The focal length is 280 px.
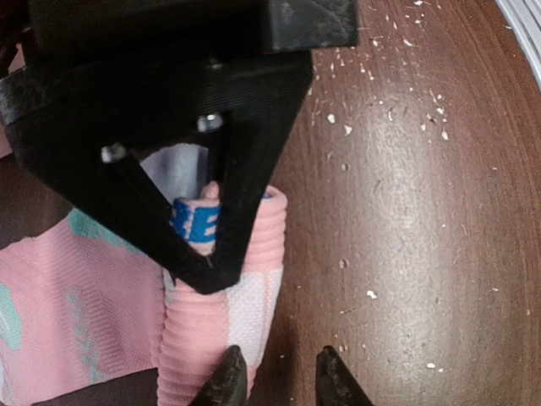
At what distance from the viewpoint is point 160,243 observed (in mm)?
73

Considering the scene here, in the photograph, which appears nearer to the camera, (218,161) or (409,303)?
(218,161)

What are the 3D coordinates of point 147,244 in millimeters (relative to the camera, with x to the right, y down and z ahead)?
(-35, 9, 71)

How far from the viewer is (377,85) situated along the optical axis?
0.132 meters

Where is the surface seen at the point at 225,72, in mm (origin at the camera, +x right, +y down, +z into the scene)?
(-10, -26, 49)

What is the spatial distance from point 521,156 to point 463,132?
0.046 m

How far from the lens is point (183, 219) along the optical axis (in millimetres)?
86

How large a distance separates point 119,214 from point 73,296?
98 millimetres

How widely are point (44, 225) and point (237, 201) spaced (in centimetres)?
13.2

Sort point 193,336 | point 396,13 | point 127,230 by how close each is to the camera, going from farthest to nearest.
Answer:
point 396,13 → point 193,336 → point 127,230

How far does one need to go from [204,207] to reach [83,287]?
0.090 meters

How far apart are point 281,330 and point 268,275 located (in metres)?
0.032

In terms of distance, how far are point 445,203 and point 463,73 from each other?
0.086 metres

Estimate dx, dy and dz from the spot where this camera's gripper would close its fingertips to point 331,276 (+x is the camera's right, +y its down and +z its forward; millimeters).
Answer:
(22, -25, 25)

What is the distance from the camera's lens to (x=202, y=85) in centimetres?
4.9

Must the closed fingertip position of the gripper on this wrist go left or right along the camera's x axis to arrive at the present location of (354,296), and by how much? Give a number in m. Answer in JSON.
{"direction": "right", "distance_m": 0.032}

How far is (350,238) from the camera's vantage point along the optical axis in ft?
0.396

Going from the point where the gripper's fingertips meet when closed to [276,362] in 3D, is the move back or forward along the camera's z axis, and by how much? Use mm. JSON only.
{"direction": "forward", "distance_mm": 20}

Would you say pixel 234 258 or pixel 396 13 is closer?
pixel 234 258

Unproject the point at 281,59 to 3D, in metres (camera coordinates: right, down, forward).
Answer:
(0.001, -0.030, 0.052)

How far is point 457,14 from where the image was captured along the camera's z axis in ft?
0.463

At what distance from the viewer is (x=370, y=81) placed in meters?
0.132

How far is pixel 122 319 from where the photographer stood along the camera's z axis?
11.5 centimetres

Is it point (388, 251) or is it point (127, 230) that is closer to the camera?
point (127, 230)

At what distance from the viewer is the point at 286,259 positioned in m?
0.120

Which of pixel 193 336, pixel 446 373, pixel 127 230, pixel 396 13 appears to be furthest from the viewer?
pixel 396 13

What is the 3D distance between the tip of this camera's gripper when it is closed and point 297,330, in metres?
0.024
